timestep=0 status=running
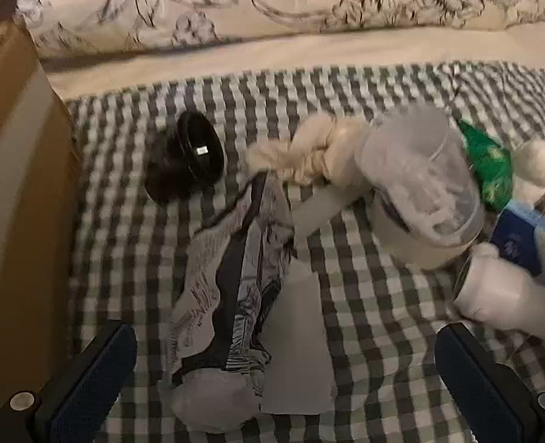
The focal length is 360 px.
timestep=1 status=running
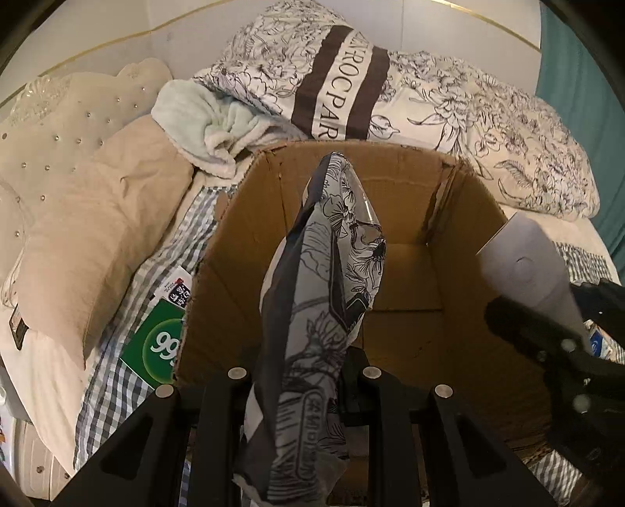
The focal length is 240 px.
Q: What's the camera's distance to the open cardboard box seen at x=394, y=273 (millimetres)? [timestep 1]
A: About 294mm
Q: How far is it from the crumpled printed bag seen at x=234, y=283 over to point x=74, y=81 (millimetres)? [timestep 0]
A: About 410mm
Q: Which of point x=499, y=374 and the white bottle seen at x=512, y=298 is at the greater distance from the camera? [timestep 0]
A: The white bottle seen at x=512, y=298
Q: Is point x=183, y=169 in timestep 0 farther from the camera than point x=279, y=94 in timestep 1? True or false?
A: False
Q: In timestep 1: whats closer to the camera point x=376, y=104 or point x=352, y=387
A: Point x=352, y=387
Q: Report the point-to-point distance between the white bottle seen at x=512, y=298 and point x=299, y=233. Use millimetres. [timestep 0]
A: About 148mm
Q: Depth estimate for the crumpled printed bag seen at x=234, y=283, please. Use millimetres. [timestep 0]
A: About 150mm
